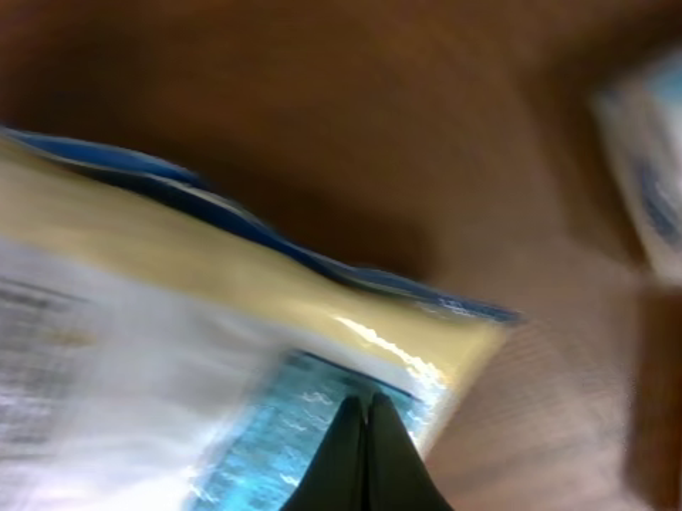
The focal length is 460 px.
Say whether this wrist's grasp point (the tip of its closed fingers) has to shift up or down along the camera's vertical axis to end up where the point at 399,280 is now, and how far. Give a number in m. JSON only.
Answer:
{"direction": "up", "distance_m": 0.027}

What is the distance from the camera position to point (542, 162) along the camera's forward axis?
0.121 meters

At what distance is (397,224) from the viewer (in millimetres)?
122

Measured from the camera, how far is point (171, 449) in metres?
0.123

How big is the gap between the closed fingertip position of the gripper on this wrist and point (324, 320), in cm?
2.9

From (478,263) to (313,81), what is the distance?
6.4 centimetres

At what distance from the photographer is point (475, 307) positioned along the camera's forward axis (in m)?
0.123

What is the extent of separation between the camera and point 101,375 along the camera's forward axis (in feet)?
0.388

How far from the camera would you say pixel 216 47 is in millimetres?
112

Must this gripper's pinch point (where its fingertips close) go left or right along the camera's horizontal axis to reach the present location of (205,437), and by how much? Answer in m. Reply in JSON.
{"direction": "left", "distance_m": 0.041}

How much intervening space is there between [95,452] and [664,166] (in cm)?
15.7

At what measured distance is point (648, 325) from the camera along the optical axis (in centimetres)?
13.1

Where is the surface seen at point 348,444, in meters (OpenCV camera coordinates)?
(0.001, 0.029, 0.071)

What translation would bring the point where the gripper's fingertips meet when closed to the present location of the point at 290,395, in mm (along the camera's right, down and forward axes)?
(-18, 2, 25)

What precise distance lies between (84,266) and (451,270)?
0.300 ft

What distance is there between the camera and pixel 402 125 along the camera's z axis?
118 mm

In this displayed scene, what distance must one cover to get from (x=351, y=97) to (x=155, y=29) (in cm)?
4.9

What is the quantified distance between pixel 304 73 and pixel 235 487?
4.31 inches

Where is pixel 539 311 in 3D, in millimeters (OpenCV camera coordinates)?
(57, 16, 128)

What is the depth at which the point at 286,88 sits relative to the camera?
115 millimetres

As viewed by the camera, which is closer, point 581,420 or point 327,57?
point 327,57

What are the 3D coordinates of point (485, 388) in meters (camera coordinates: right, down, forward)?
(0.042, 0.038, 0.131)

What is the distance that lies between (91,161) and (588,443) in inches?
6.24

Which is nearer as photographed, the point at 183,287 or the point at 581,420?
the point at 183,287
